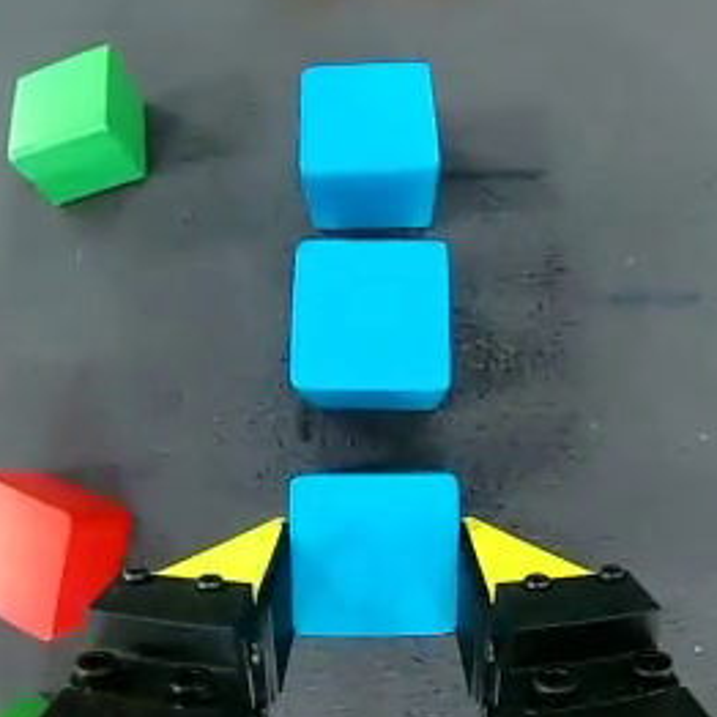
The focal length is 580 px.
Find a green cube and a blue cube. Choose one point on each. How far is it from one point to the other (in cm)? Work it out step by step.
Green cube: at (77, 138), depth ≈ 12.2 cm
Blue cube: at (368, 116), depth ≈ 11.9 cm
Gap in the image plane ≈ 7.2 cm
Depth gap = 12.2 - 11.9 = 0.3 cm
Straight-line distance = √(gap in the image plane² + depth gap²) = √(7.2² + 0.3²) = 7.2 cm
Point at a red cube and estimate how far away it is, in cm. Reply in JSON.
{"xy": [39, 543], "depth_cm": 9.3}
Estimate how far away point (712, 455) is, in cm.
12.4
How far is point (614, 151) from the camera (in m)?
0.147
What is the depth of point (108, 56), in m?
0.128
